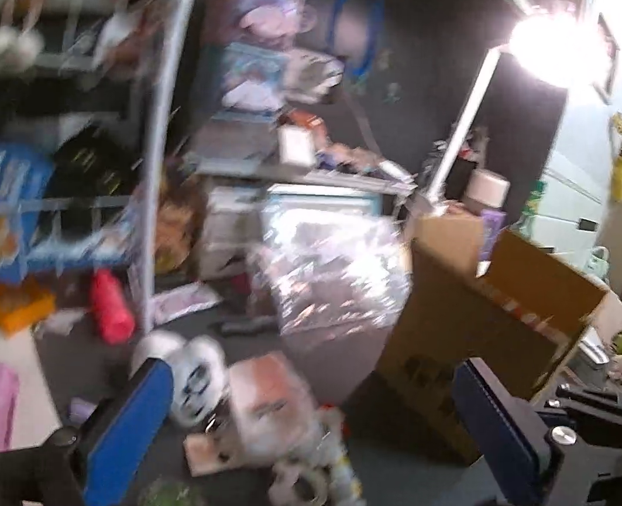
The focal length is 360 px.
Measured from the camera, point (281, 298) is 38.9 cm away.
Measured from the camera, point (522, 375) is 22.2 cm away.
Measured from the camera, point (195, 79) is 41.7 cm away.
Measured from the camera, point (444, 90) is 70.7 cm away.
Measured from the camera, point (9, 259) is 23.5 cm away.
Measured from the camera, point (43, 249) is 25.6 cm away.
